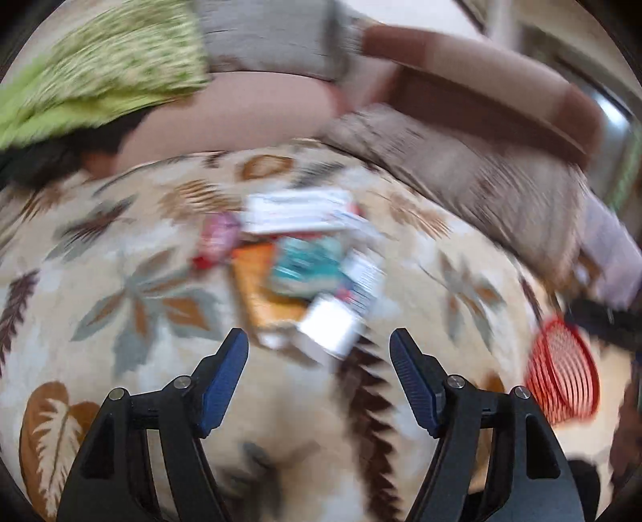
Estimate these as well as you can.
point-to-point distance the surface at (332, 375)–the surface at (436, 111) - 84 centimetres
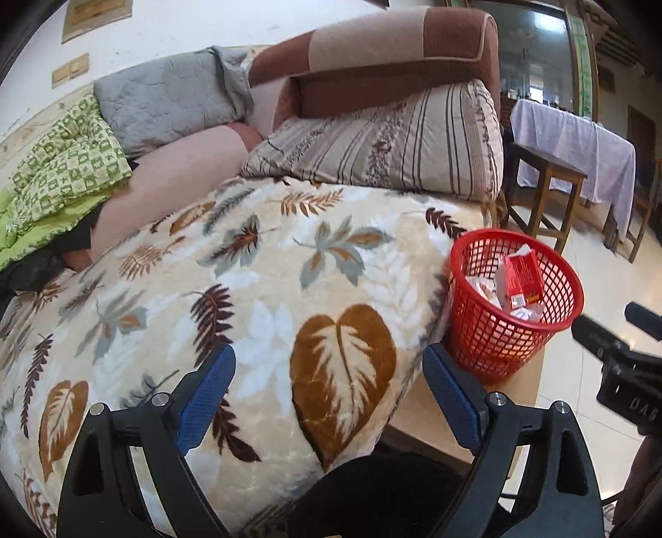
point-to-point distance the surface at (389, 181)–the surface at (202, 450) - 55 centimetres
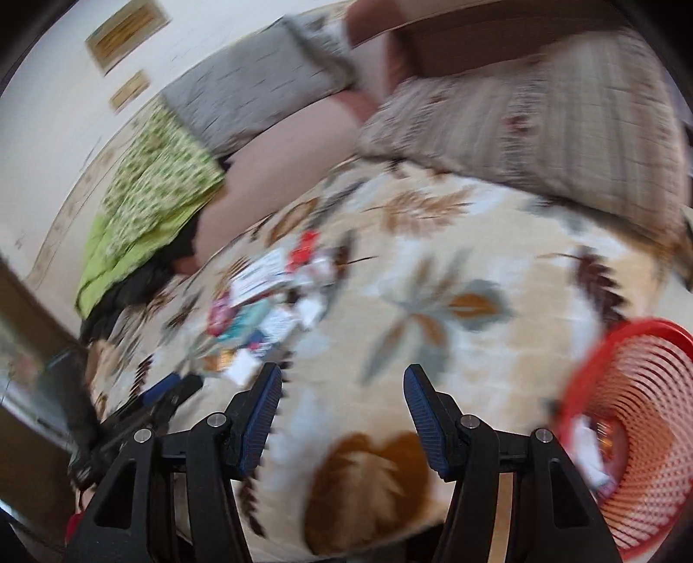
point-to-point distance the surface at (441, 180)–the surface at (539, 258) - 25 centimetres
